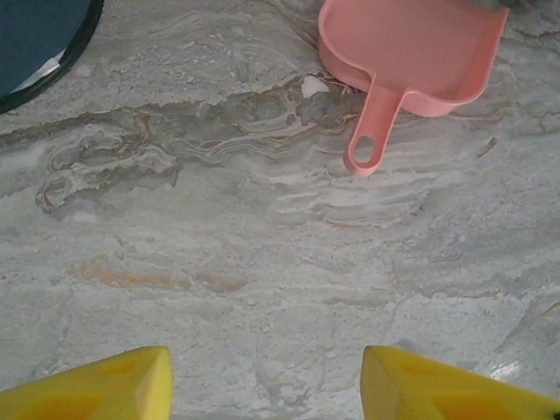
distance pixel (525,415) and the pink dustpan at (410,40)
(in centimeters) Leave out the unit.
35.2
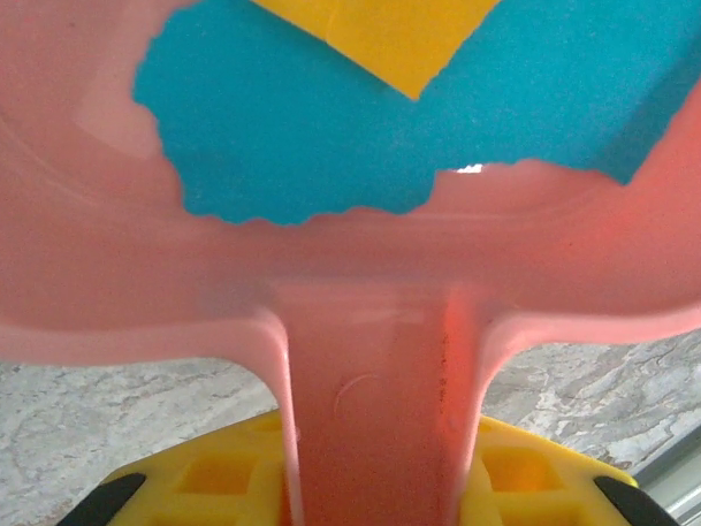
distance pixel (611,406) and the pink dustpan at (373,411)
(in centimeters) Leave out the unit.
11.5
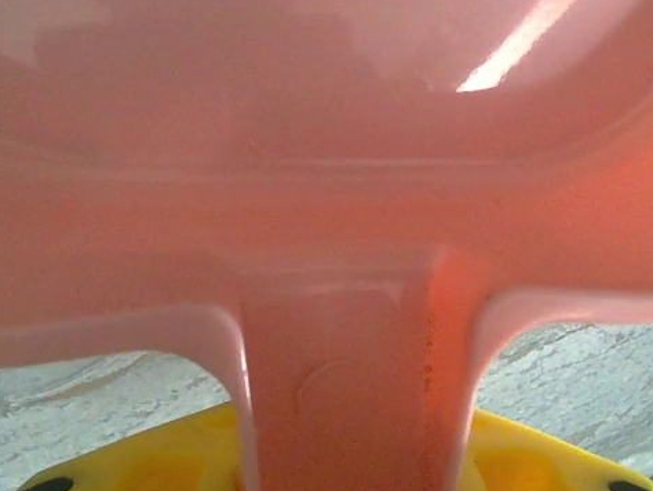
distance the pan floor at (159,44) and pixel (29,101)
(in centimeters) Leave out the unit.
2.0
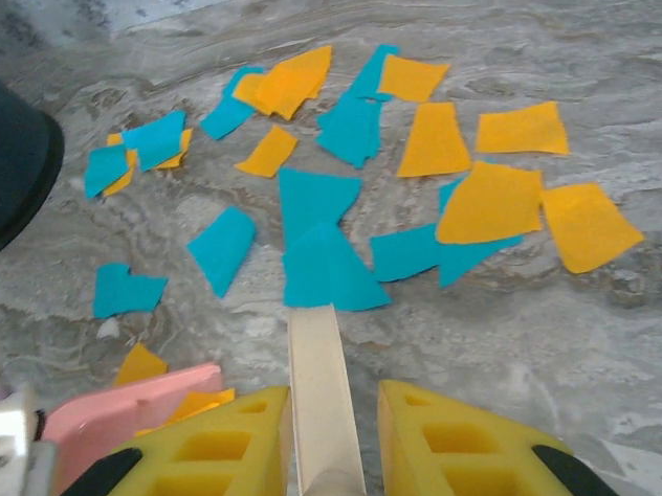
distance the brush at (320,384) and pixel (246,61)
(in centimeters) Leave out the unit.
38.8
